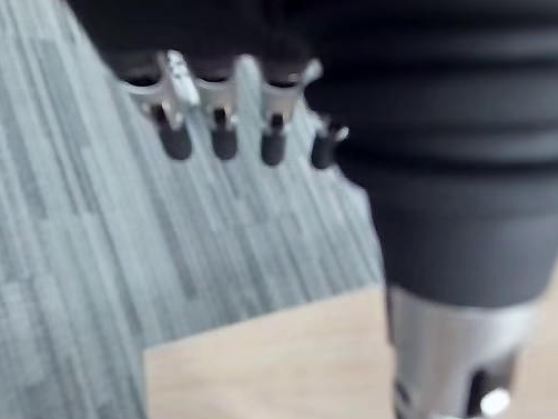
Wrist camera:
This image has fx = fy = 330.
Distance (pixel (483, 320), pixel (166, 126)) (m): 0.14
pixel (246, 225) camera range (m): 0.83
camera-to-pixel (151, 69) distance (m): 0.11
pixel (89, 306) depth value (m): 0.54
